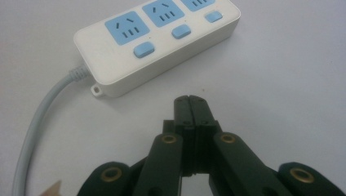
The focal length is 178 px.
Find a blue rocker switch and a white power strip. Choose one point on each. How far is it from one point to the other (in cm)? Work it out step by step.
Blue rocker switch: pixel (144, 49), depth: about 16.0 cm
White power strip: pixel (157, 43), depth: about 16.8 cm
Offset in the image plane: about 1.4 cm
Depth offset = 16.8 - 16.0 = 0.8 cm
Total distance = sqrt(offset in the image plane^2 + depth offset^2) = sqrt(1.4^2 + 0.8^2) = 1.6 cm
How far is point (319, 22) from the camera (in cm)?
23.3
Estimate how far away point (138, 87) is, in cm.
18.1
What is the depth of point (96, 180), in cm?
5.5
